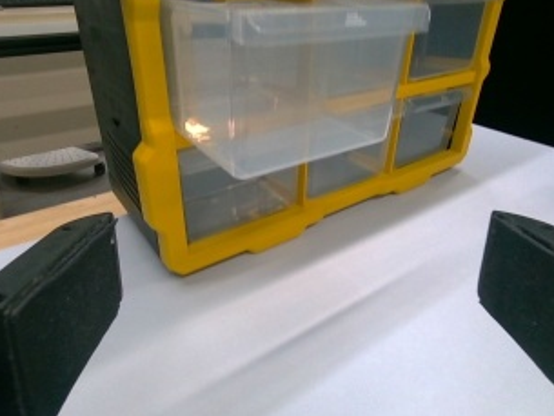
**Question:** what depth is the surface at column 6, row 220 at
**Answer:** Around 16.4 inches.

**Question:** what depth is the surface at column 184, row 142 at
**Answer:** Around 10.4 inches.

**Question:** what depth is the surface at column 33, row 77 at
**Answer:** Around 44.4 inches.

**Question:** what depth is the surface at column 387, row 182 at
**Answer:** Around 16.7 inches.

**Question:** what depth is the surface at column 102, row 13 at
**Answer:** Around 9.9 inches.

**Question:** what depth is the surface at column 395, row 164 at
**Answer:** Around 17.4 inches.

